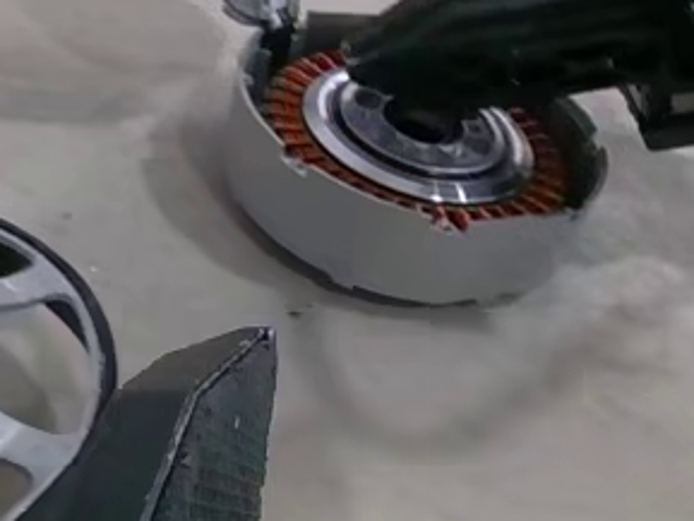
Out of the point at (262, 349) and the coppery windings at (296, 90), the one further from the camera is the coppery windings at (296, 90).
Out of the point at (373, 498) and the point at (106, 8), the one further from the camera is the point at (106, 8).
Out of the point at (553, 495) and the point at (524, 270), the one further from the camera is the point at (524, 270).
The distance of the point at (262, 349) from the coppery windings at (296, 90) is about 14.3 cm.
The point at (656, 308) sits 24.6 cm from the camera.
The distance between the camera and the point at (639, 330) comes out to 23.8 cm.
